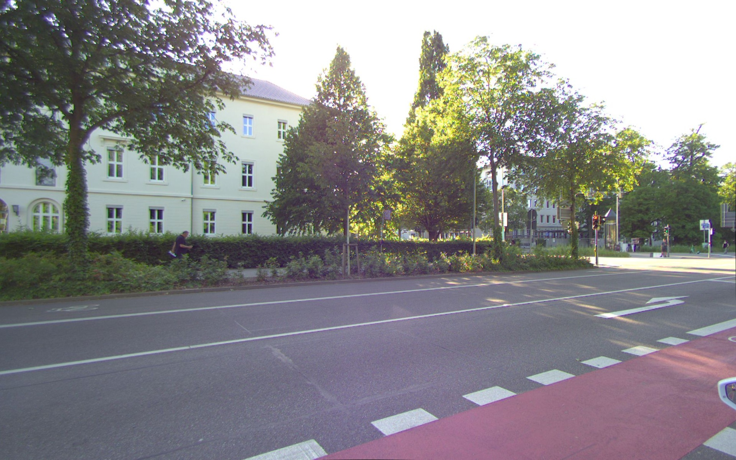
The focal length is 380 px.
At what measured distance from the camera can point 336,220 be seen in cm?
2552

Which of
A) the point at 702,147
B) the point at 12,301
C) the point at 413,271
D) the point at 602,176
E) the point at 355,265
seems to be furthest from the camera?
the point at 702,147

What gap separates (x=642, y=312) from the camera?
24.1 ft

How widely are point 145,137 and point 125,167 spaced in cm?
1958

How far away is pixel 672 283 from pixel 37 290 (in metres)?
17.8

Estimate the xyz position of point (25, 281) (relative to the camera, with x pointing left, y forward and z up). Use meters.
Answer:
(8.66, 9.46, -1.18)

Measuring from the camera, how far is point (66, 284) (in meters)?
9.83

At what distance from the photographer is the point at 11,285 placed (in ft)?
30.7

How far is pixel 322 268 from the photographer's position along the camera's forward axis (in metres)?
14.7

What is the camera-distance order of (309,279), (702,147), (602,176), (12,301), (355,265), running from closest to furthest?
1. (12,301)
2. (309,279)
3. (355,265)
4. (602,176)
5. (702,147)

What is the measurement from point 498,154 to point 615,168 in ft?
29.9

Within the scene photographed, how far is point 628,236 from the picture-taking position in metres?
50.8

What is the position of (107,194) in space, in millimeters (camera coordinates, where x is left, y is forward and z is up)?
(19014, 27248, 2692)

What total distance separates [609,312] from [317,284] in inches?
313

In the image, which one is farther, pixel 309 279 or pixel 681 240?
pixel 681 240

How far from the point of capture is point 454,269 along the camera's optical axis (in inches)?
672

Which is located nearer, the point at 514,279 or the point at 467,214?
the point at 514,279

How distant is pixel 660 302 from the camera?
848 centimetres

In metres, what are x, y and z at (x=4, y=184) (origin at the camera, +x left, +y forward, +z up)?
(23.78, 24.49, 3.01)

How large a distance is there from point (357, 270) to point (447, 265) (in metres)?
4.94

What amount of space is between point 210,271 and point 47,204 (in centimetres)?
2190

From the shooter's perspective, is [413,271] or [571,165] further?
[571,165]

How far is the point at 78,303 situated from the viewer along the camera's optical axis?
859cm
